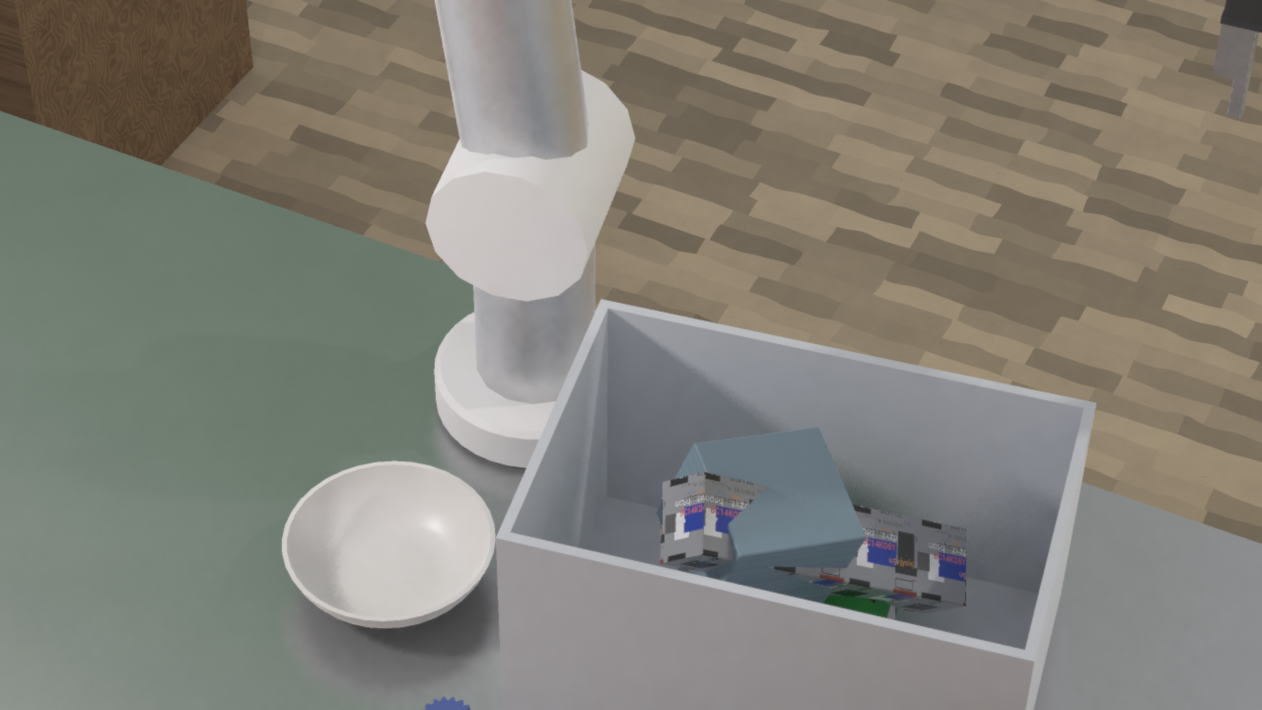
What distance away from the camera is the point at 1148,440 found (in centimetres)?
293.1

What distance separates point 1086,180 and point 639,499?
162.6 cm

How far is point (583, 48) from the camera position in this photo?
3.407 m

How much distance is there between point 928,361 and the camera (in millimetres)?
3014

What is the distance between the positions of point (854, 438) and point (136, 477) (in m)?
0.470

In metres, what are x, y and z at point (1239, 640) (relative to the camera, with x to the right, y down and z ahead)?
(0.374, 0.175, 1.663)

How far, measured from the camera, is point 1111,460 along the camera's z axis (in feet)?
9.546

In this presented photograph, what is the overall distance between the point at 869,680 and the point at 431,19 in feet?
6.865

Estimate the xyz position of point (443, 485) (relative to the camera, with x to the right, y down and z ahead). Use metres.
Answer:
(-0.119, 0.082, 1.708)

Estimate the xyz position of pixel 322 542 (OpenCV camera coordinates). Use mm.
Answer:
(-193, 118, 1695)

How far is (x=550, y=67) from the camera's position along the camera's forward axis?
157.5 centimetres

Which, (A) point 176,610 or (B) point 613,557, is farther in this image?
(A) point 176,610

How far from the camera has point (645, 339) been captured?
5.350 ft

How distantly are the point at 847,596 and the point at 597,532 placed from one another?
19.7cm

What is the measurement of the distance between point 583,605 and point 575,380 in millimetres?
143

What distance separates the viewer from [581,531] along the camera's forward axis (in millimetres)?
1682

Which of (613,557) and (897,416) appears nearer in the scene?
(613,557)

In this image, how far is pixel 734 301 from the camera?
3.081 meters

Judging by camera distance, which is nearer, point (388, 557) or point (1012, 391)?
point (1012, 391)

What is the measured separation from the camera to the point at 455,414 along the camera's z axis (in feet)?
5.757

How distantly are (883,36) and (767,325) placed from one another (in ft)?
1.820
